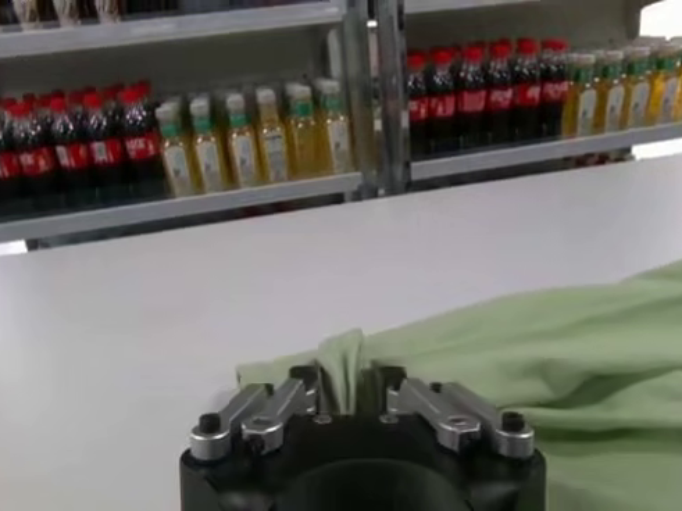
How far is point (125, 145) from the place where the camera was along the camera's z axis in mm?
963

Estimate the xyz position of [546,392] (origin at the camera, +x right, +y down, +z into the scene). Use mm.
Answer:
(116, 77, 261)

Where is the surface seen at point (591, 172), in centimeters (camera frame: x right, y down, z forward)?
(33.8, -11.2, 62.9)

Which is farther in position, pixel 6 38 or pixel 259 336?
pixel 6 38

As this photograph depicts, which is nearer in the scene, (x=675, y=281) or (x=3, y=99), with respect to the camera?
(x=675, y=281)

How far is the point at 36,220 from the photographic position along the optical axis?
95.0 centimetres

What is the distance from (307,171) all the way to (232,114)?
20.9cm

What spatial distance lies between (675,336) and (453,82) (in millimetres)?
917

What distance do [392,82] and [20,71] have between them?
0.973 meters

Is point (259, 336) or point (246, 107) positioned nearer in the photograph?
point (259, 336)

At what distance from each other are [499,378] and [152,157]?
91.6cm

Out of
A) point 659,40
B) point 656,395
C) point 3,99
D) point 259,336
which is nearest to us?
point 656,395

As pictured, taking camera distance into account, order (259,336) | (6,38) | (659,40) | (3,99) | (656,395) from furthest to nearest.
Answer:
1. (659,40)
2. (3,99)
3. (6,38)
4. (259,336)
5. (656,395)

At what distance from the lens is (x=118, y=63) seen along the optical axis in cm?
117.3

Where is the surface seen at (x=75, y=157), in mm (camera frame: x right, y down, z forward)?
(-563, -207, 940)

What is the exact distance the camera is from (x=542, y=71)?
3.632ft

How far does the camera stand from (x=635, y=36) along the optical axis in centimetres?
148.8

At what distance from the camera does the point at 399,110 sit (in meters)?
0.924

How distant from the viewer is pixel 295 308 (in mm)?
359

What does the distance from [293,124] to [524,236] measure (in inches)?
27.59

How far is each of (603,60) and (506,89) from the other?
26.4 centimetres

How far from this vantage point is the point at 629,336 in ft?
0.951

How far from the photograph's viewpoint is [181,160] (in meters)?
0.990
